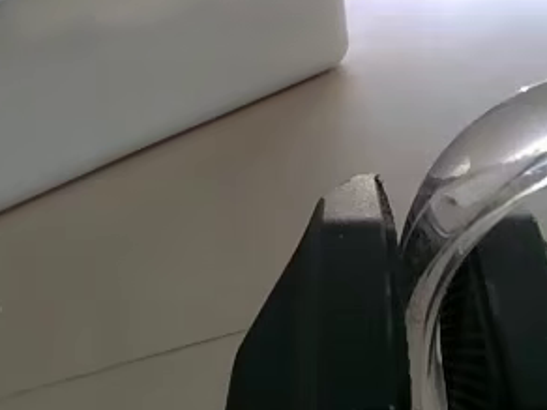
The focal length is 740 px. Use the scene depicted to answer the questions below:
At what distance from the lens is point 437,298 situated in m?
0.078

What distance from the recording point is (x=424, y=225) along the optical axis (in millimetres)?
79

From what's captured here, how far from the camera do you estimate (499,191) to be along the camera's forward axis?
0.078 metres

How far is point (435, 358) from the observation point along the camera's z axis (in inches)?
3.17

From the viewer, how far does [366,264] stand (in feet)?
0.236

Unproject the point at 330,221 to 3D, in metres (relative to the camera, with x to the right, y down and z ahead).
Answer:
(0.006, 0.002, 0.077)

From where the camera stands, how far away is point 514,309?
0.068 metres

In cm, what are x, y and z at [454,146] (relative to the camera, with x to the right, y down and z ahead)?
(2.1, -0.7, 8.5)

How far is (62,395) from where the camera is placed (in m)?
0.198

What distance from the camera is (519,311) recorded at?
68 mm

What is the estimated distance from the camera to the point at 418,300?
3.11 inches

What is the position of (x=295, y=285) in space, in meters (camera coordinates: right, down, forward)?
(0.002, 0.007, 0.072)
